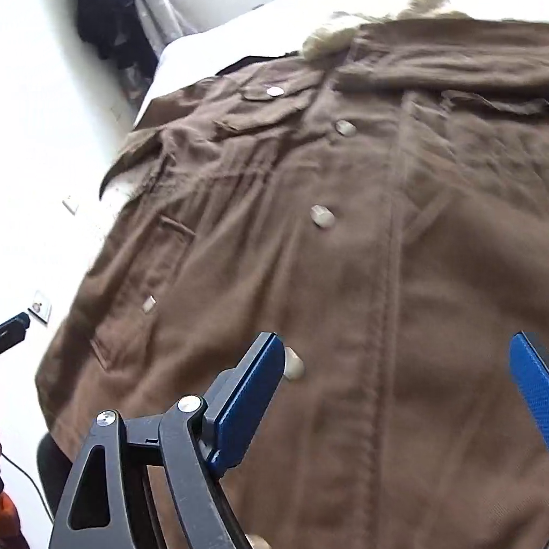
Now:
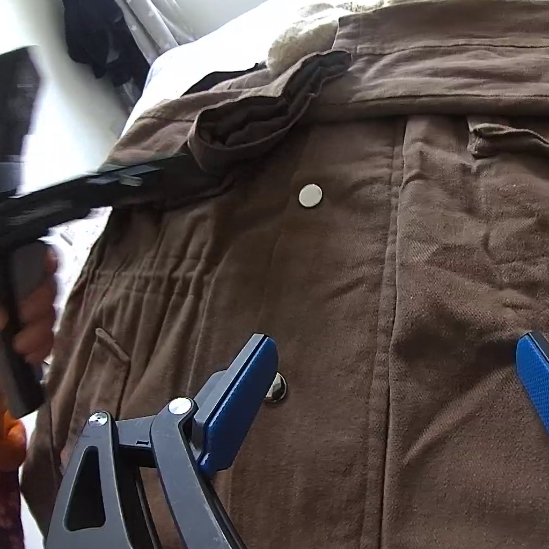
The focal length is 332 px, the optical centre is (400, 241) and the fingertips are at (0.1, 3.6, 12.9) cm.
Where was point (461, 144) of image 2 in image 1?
[438, 106]
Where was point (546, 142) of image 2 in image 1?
[490, 103]
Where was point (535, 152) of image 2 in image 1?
[484, 109]
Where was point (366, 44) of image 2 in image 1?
[377, 44]
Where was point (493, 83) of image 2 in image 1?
[462, 73]
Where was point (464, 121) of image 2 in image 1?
[440, 93]
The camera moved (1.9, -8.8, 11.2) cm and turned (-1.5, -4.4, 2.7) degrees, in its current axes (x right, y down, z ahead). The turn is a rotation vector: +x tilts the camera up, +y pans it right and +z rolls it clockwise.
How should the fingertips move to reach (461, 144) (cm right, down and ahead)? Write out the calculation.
In image 1: (438, 106)
Lens distortion: too large to triangulate
Depth ≈ 19.5 cm
Right of the camera ≈ 3.7 cm
Down from the camera ≈ -5.9 cm
From the fingertips = (right, down, depth) - fingertips = (3.7, -5.9, 19.5) - (0.1, 3.6, 12.9) = (3.6, -9.5, 6.6) cm
Between the fingers? no
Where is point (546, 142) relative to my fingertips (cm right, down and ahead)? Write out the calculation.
In image 1: (490, 103)
Lens distortion: too large to triangulate
Depth ≈ 16.3 cm
Right of the camera ≈ 8.0 cm
Down from the camera ≈ -5.4 cm
From the fingertips = (right, down, depth) - fingertips = (8.0, -5.4, 16.3) - (0.1, 3.6, 12.9) = (7.9, -9.0, 3.4) cm
Between the fingers? no
